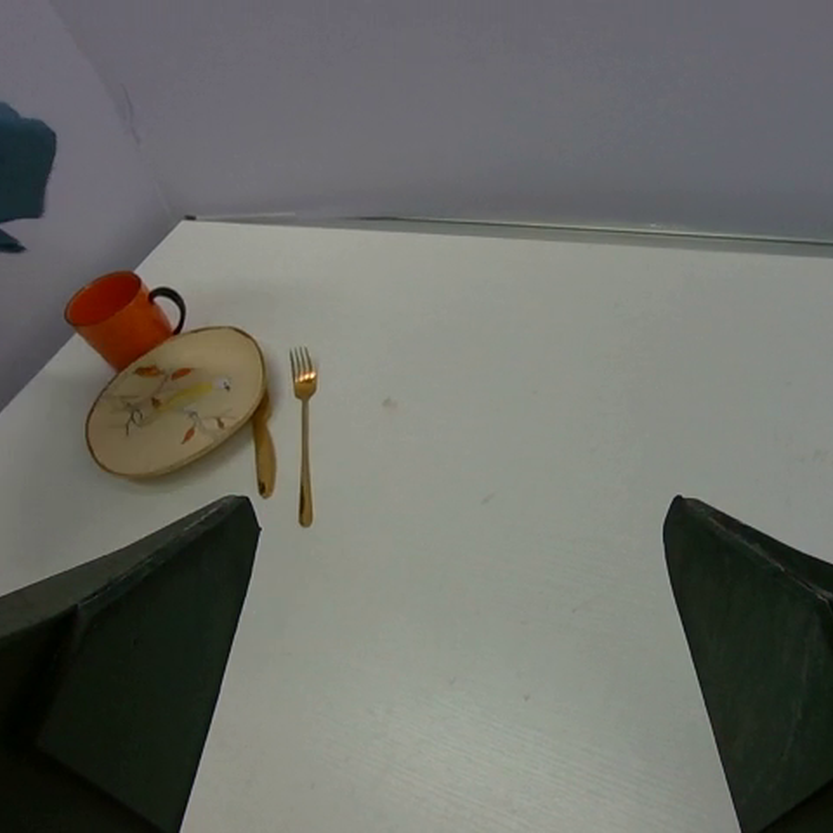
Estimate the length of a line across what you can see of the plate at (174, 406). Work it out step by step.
Real span ≈ 19.4 cm
Edge pixels: (95, 460), (257, 347)
Span in the image = √((257 - 95)² + (460 - 347)²) = 198 px
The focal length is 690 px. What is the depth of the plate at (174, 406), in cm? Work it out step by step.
Depth = focal length · real span / span in the image = 690 · 19.4 / 198 = 67.6 cm
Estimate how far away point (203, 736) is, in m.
0.122
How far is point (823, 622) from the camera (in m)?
0.082
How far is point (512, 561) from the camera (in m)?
0.514
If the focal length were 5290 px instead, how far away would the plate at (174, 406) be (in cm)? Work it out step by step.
Depth = focal length · real span / span in the image = 5290 · 19.4 / 198 = 518.3 cm
